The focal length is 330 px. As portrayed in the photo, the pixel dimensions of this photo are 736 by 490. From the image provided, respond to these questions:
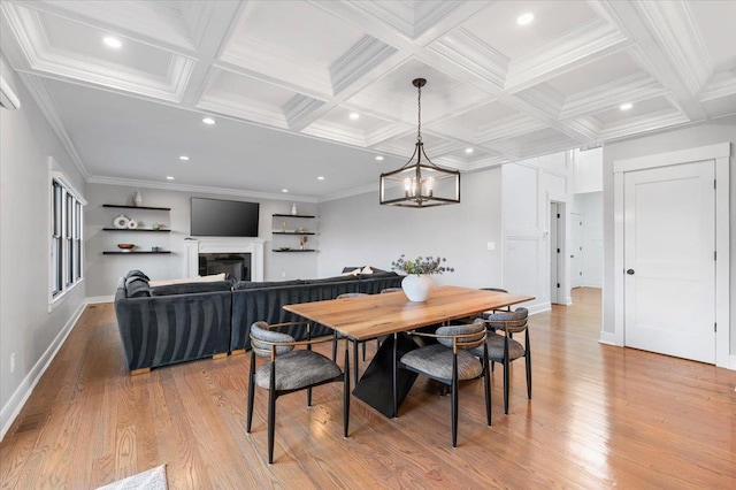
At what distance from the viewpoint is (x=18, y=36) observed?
2.11 m

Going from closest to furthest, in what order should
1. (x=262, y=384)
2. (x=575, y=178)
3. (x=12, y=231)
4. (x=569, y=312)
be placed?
(x=262, y=384) < (x=12, y=231) < (x=569, y=312) < (x=575, y=178)

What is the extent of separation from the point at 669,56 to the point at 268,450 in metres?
3.67

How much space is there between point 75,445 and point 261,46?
9.58 feet

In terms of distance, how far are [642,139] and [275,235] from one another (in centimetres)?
763

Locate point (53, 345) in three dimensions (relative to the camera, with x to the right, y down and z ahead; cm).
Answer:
(-338, 108, 358)

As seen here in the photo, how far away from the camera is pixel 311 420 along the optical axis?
235cm

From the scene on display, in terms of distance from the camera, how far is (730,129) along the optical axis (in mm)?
3287

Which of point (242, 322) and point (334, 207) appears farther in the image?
point (334, 207)

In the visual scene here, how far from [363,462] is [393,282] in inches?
134

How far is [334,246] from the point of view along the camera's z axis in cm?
887

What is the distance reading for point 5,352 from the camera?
2217 mm

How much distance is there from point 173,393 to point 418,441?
203 cm

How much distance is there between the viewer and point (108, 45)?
2.45m

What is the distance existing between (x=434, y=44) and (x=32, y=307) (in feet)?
12.5

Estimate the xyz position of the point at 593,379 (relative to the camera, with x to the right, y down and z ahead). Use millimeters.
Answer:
(2081, 1234, 3066)

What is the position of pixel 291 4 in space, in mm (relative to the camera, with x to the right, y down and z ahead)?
(-472, -1487, 2055)

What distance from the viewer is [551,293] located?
6.78 metres

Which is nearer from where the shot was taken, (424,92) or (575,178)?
(424,92)

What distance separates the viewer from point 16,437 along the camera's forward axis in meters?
2.11

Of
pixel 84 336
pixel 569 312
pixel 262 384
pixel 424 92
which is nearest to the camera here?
pixel 262 384

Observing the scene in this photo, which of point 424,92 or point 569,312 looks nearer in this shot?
point 424,92

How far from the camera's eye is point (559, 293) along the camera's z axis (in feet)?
21.9
